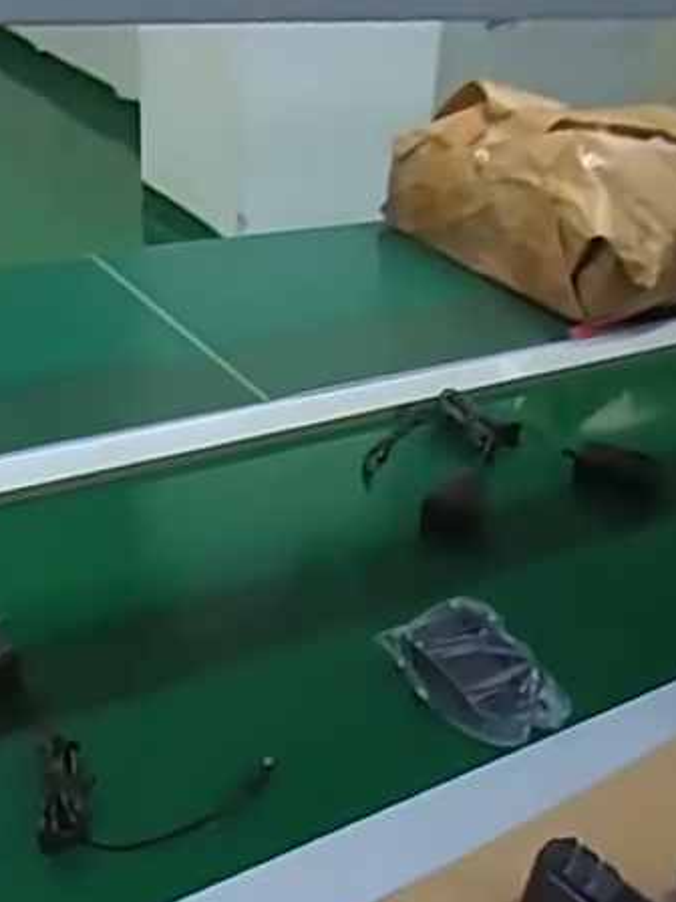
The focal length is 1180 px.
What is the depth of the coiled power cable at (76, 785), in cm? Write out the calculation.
Edge pixels: (40, 779), (268, 784)
Actual size ~ 12.8 cm
Size in the image = sqrt((268 - 40)**2 + (784 - 779)**2) = 228 px
Distance from the camera = focal length * actual size / size in the image = 1180 * 12.8 / 228 = 66.2 cm
